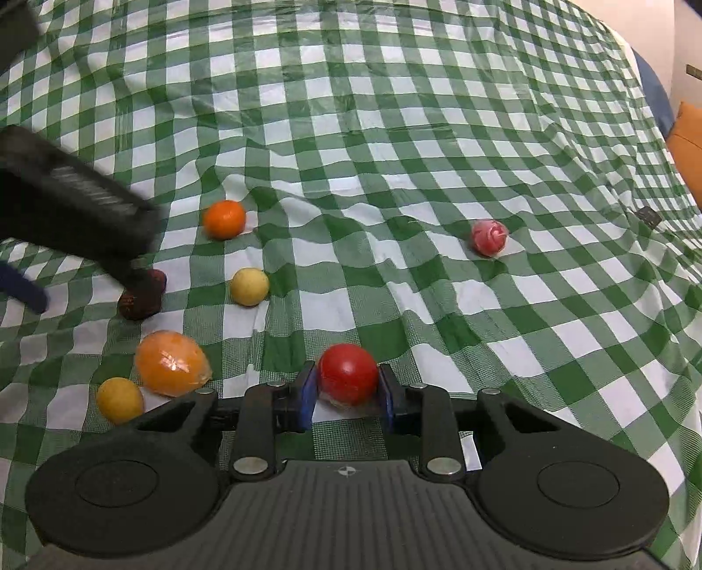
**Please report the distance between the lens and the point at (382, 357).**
around 0.171 m

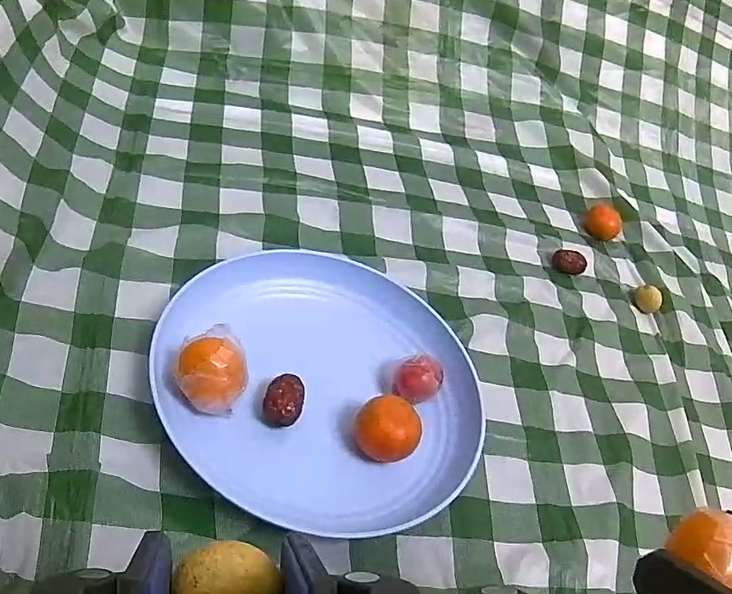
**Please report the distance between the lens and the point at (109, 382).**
around 0.319 m

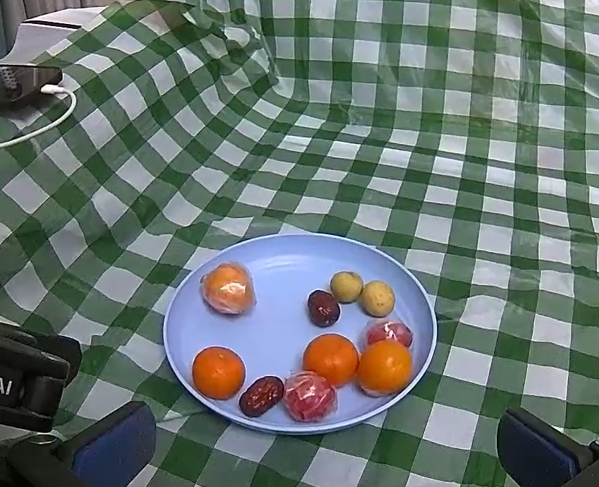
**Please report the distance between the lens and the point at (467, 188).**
around 0.545 m

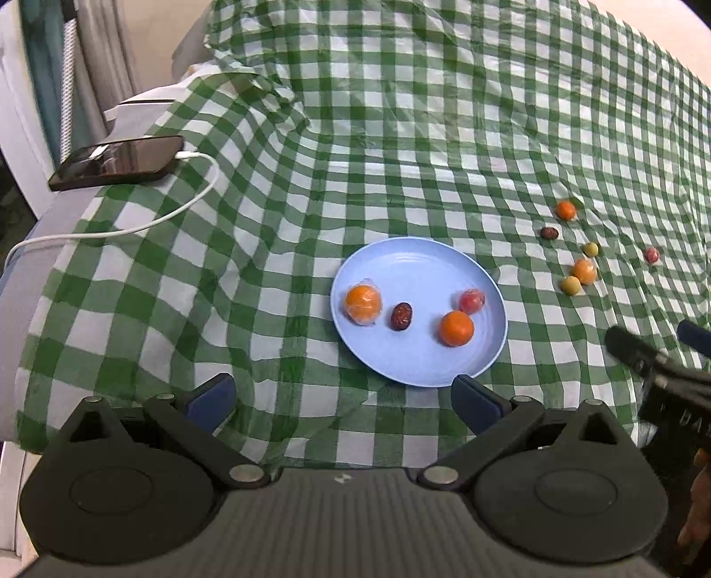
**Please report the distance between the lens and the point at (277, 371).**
around 0.300 m

